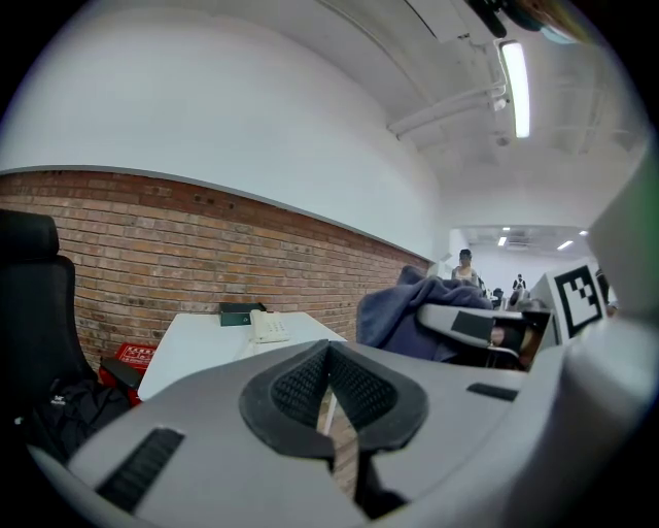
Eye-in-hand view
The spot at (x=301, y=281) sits 109 centimetres from the camera.
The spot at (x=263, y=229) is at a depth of 90 centimetres.
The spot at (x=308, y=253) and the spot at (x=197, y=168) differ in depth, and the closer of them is the spot at (x=197, y=168).
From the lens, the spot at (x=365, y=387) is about 7 centimetres away.
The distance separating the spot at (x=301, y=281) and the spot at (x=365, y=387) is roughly 104 centimetres.
